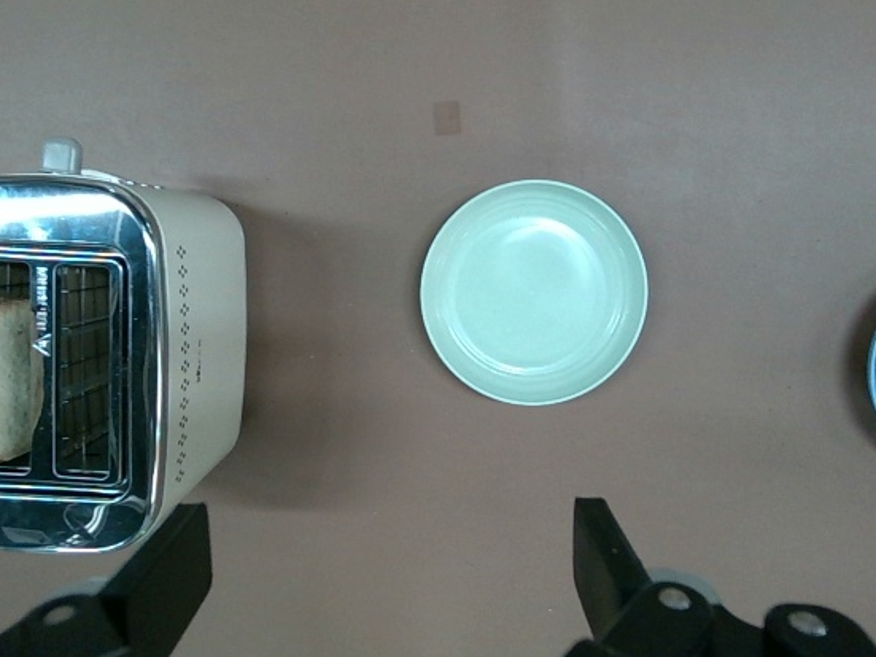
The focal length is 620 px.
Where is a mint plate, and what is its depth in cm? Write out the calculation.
Position in the image: (536, 293)
Edges: (420, 293), (647, 293)
Apparent span = 647 − 420 = 227 px
Actual span ≈ 20.0 cm
Distance from the camera = focal length × actual span / apparent span = 620 × 20.0 / 227 = 54.6 cm
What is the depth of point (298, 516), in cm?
58.2
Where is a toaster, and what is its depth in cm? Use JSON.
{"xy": [193, 341], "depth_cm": 43.6}
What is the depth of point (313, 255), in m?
0.56
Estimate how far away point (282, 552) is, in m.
0.58
